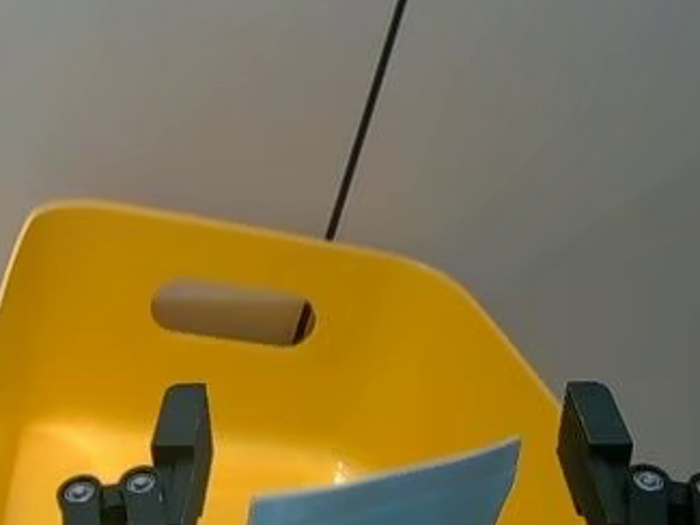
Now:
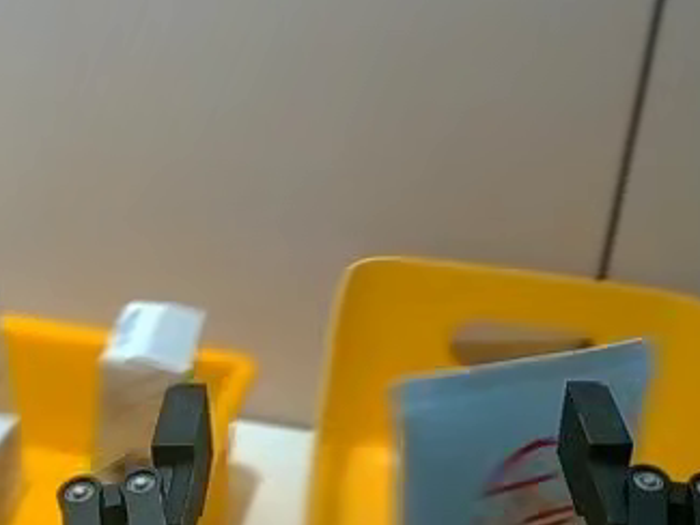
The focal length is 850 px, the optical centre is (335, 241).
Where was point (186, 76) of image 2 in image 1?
out of view
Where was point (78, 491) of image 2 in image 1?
on the gripper
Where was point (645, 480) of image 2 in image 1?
on the gripper
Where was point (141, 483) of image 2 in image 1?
on the gripper
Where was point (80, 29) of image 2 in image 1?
out of view
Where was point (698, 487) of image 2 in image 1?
on the gripper
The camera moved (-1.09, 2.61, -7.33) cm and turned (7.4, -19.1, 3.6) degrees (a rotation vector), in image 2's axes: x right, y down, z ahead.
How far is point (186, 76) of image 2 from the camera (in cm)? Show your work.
Match in image 1: out of view, so can't triangulate
Depth ≈ 45.3 cm
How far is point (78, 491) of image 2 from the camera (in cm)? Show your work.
Match in image 1: it moves with the camera, so can't triangulate
Depth ≈ 14.6 cm
